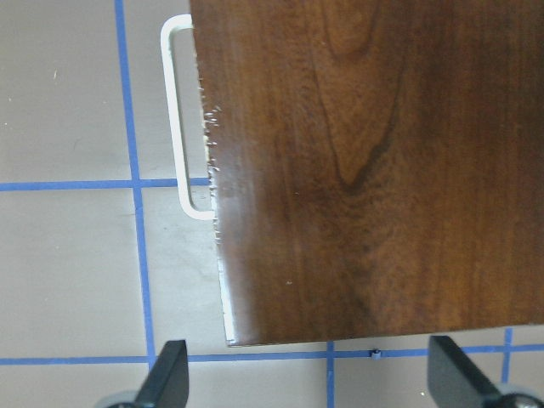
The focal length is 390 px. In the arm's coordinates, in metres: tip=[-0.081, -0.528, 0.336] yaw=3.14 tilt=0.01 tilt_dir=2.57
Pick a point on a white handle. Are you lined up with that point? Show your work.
White handle: pixel (178, 23)
Where the gripper would land: (289, 259)
Gap right in the picture ≈ -0.085 m
Gap up in the picture ≈ 0.187 m
Picture right, in the arm's axes = (cos(yaw), sin(yaw)) = (cos(3.14), sin(3.14)) = (-1.000, 0.002)
Picture up, in the arm's axes = (-sin(yaw), cos(yaw)) = (-0.002, -1.000)
Move = gap right × picture right + gap up × picture up = -0.085 × (-1.000, 0.002) + 0.187 × (-0.002, -1.000) = (0.085, -0.187) m
Goal = tip + move = (-0.081, -0.528) + (0.085, -0.187) = (0.004, -0.715) m
Distance to move = √(0.085² + (-0.187)²) = 0.205 m
Lined up (within 0.02 m)? 0.205 ≥ 0.02, so no
